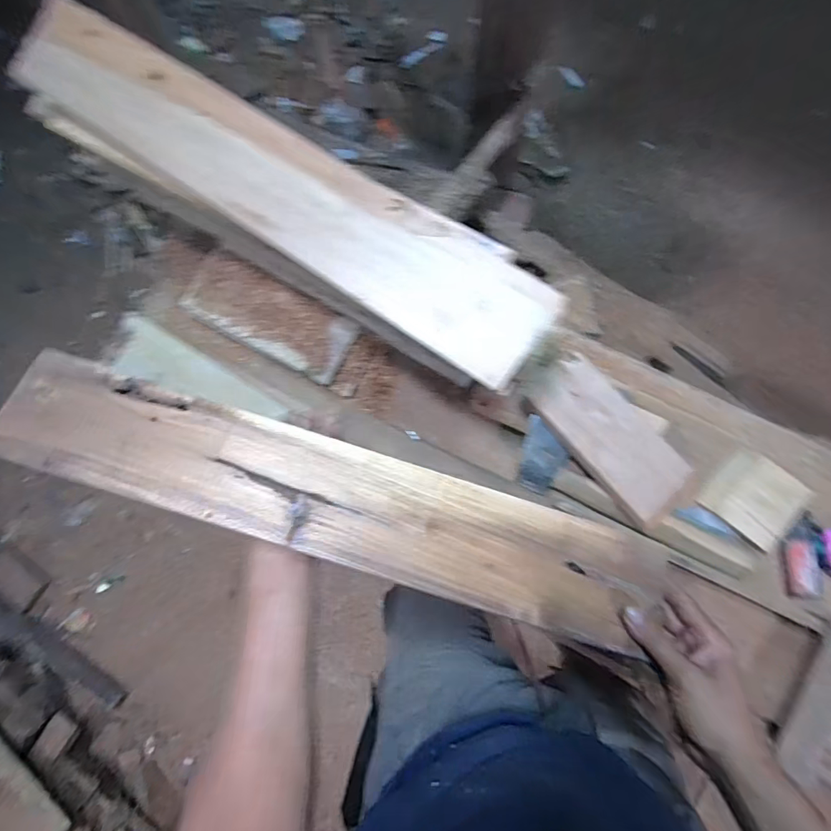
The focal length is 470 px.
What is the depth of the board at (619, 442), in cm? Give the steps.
Endpoints: (538, 370), (669, 511)
Physical span ≈ 26.8 cm
Span in pixels = √((669 - 538)² + (511 - 370)²) = 192 px
Distance from the camera = focal length · physical span / span in pixels = 470 · 26.8 / 192 = 65.6 cm
